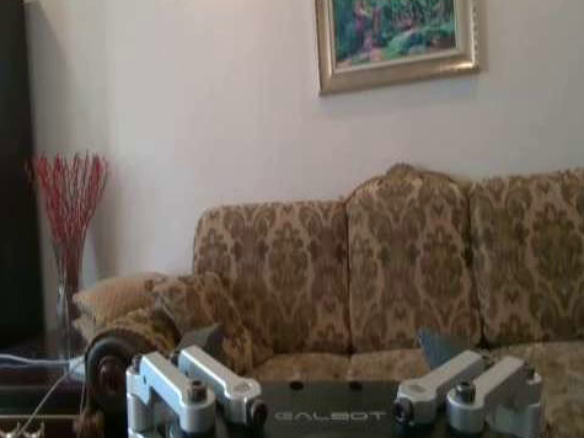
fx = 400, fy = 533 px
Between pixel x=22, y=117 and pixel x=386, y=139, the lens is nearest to pixel x=386, y=139.
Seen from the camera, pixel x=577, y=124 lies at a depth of 1.83 metres.
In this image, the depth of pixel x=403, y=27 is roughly 1.99 metres.
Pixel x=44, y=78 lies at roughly 2.46 metres from the camera.
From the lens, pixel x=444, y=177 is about 1.85 metres away.
